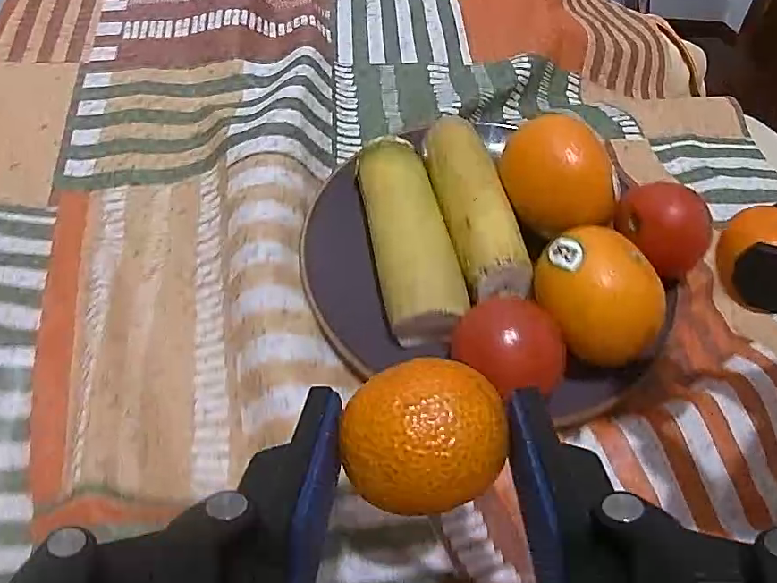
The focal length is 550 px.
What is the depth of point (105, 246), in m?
0.268
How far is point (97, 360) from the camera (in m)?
0.215
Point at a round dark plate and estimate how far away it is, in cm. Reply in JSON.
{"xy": [339, 273], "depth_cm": 25.7}
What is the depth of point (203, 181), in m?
0.297
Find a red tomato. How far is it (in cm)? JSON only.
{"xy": [508, 337], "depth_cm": 21.0}
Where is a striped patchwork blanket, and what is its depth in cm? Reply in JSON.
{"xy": [71, 325], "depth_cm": 23.0}
